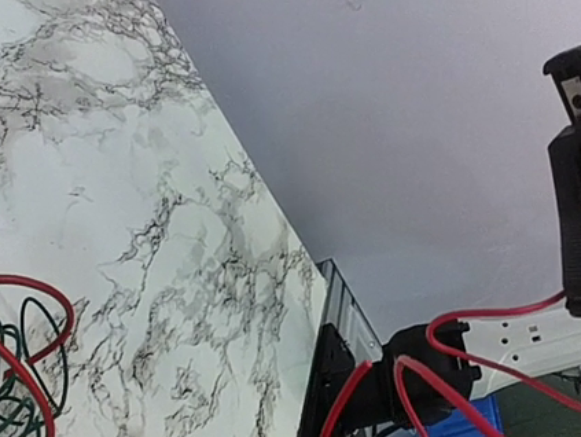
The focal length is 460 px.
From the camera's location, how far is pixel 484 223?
55.5 cm

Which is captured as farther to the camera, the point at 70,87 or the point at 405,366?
the point at 405,366

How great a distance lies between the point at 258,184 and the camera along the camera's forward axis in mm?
501

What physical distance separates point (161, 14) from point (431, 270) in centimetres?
45.9

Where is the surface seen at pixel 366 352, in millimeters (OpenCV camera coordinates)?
(99, 178, 594)

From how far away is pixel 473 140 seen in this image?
0.510 m

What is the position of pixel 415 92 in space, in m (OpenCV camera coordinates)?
(0.140, -0.142, 0.496)

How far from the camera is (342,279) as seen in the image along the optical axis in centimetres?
63.0

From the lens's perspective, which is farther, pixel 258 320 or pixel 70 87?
pixel 258 320

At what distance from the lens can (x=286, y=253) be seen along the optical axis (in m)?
0.494

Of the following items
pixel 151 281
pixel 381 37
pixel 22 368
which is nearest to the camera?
pixel 22 368

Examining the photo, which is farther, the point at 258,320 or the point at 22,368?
the point at 258,320

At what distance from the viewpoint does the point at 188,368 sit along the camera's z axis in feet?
0.954

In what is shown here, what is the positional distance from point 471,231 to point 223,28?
393mm

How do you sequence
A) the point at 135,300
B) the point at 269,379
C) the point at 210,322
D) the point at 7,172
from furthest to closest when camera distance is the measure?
the point at 269,379 > the point at 210,322 > the point at 135,300 > the point at 7,172

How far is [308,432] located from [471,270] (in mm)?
331

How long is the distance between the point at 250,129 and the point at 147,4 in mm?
192

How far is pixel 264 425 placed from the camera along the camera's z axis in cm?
33.5

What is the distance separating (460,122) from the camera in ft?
1.648

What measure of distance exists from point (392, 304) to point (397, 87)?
0.302 meters

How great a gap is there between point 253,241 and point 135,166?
15.1 centimetres

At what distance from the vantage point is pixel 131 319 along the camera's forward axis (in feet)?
0.864

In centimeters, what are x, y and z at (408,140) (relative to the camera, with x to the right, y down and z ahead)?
(13.7, -9.1, 52.4)
